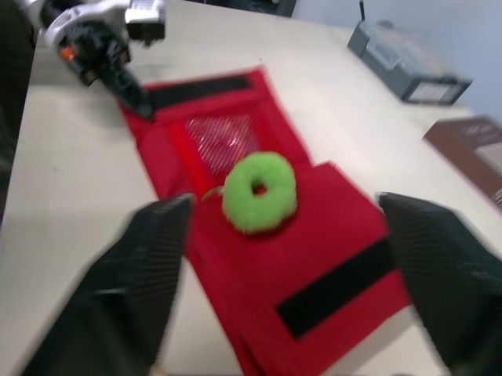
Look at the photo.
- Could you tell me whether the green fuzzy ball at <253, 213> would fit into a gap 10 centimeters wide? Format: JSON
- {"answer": true}
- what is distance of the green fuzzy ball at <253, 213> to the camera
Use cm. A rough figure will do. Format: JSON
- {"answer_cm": 24}
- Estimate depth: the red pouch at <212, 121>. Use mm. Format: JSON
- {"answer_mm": 340}
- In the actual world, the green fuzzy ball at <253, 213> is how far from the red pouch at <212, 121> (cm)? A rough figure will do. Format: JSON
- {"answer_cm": 14}
